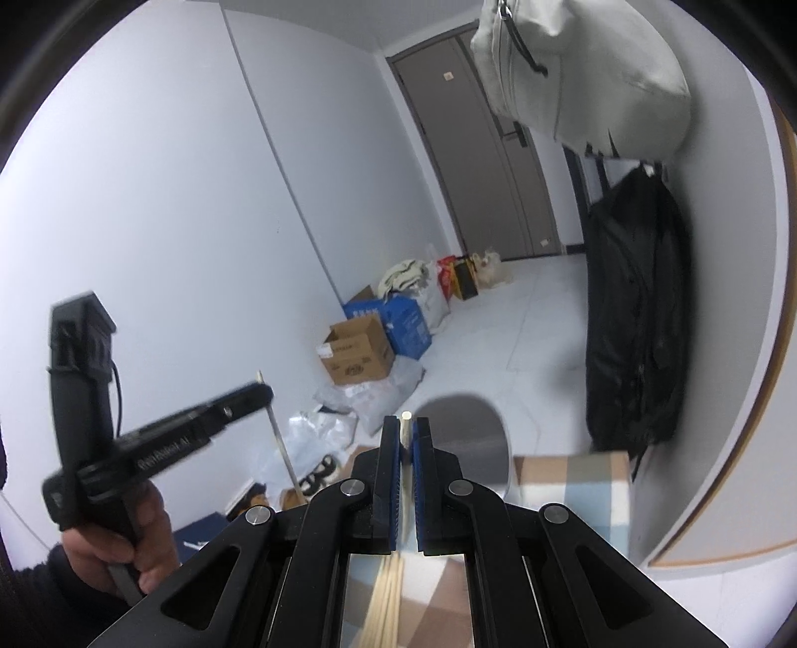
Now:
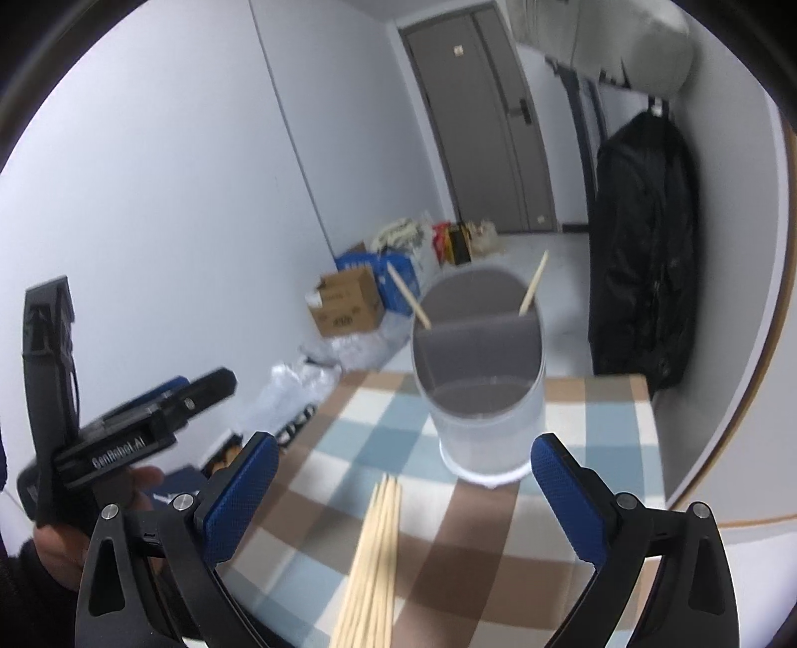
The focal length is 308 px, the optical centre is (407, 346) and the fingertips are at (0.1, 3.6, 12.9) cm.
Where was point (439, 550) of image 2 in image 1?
[432, 612]
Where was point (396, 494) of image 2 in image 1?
[399, 567]
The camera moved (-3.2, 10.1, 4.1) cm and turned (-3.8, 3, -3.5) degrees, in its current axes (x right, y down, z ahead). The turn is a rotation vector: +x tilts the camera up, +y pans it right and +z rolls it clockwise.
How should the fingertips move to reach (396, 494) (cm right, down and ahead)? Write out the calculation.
In image 1: (399, 567)
Lens distortion: too large to triangulate
Depth by eye ≈ 29.2 cm
Right of the camera ≈ -1.1 cm
Down from the camera ≈ 15.3 cm
From the fingertips = (right, down, depth) - fingertips = (-1.1, 15.3, 29.2) - (0.1, 3.6, 12.9) = (-1.2, 11.7, 16.3) cm
Between the fingers? no
